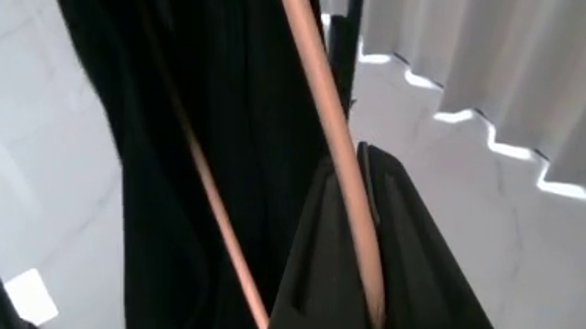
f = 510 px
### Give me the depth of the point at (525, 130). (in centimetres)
143.8 centimetres

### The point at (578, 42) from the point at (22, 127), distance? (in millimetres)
1509 millimetres

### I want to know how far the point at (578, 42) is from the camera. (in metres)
1.195 metres

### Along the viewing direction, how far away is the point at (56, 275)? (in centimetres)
117.1 centimetres

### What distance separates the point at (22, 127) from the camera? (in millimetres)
1473 millimetres

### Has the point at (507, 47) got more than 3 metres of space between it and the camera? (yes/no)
No

